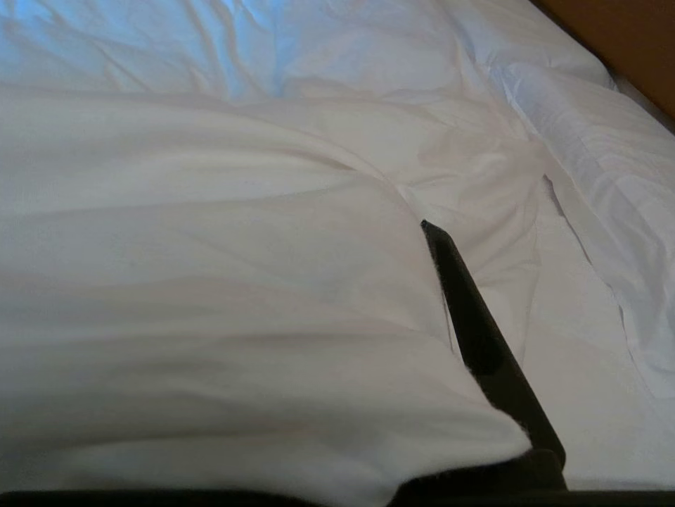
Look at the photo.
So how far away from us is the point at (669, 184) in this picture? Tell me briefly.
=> Looking through the camera, the point at (669, 184) is about 69.7 cm away.
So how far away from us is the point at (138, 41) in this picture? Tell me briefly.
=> Looking through the camera, the point at (138, 41) is about 65.5 cm away.
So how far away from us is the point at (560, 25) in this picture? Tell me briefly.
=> Looking through the camera, the point at (560, 25) is about 139.0 cm away.
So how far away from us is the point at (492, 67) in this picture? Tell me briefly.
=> Looking through the camera, the point at (492, 67) is about 101.1 cm away.
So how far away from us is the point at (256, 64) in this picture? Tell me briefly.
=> Looking through the camera, the point at (256, 64) is about 70.7 cm away.
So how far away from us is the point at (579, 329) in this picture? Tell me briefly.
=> Looking through the camera, the point at (579, 329) is about 55.1 cm away.
